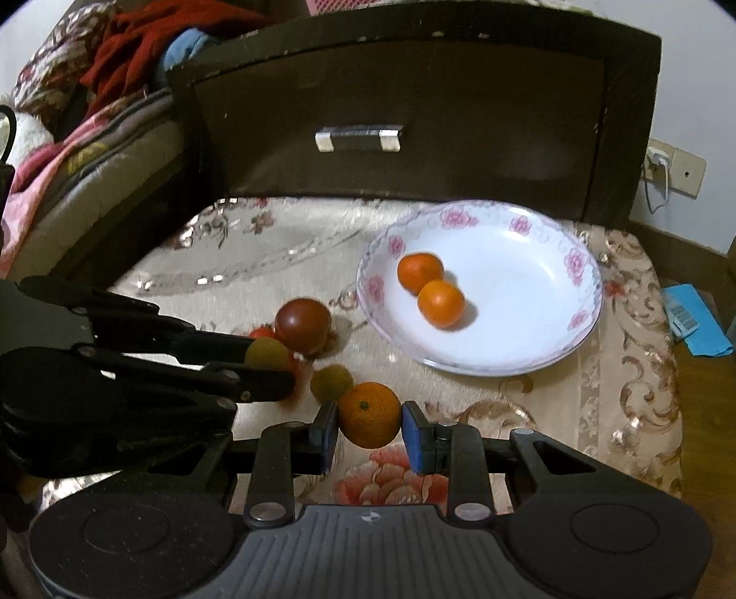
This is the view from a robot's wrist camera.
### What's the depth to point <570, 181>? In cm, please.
27.2 cm

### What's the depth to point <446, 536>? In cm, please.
4.7 cm

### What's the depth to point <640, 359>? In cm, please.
19.3 cm

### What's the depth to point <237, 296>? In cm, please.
32.2 cm

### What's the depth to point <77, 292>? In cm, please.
12.2 cm

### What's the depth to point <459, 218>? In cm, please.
30.4 cm

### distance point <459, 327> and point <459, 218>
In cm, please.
11.5 cm

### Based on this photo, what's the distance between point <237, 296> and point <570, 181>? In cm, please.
33.4 cm

